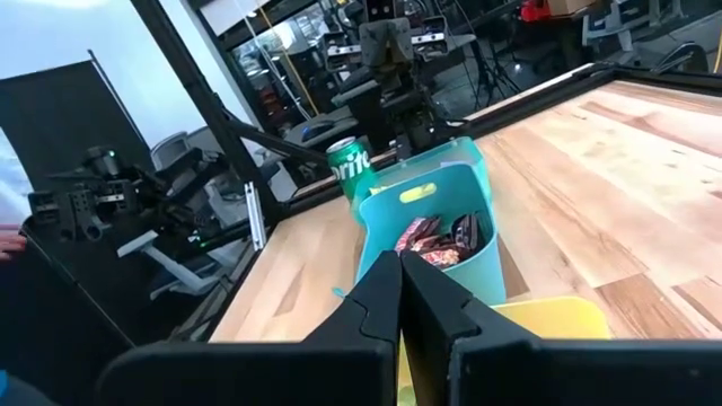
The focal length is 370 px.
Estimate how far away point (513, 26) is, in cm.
352.6
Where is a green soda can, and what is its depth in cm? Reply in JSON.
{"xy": [350, 162], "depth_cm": 60.0}
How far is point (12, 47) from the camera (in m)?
1.99
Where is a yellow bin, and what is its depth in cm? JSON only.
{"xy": [557, 317], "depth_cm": 21.7}
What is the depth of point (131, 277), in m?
2.23
